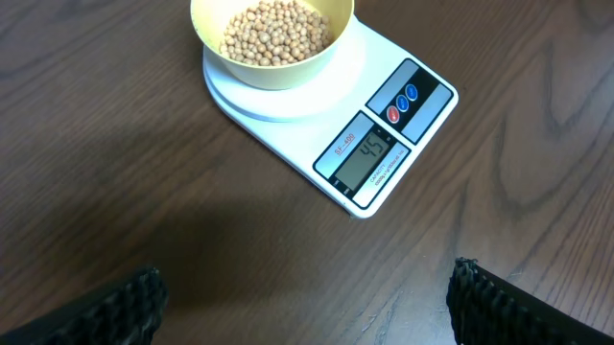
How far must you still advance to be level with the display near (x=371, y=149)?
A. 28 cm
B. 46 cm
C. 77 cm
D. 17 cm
D
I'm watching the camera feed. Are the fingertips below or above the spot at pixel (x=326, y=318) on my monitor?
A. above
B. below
A
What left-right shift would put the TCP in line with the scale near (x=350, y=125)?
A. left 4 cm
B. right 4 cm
B
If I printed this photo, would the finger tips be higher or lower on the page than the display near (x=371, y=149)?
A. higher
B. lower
B
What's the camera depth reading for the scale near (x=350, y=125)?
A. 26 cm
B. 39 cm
A
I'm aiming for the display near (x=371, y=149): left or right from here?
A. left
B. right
B
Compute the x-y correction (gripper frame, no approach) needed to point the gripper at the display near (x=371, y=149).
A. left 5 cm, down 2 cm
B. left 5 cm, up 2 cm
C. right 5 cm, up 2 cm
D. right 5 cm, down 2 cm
D
